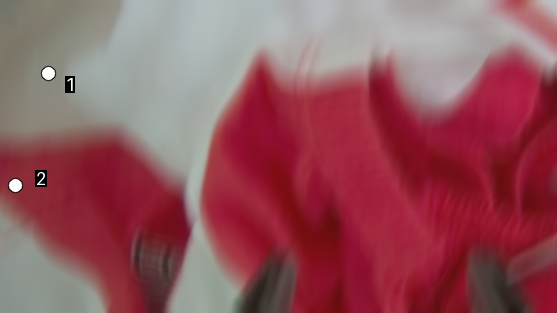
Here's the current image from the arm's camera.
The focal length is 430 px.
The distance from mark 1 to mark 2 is 4.9 centimetres.
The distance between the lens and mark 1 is 19.7 centimetres.
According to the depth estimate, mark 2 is 17.4 centimetres from the camera.
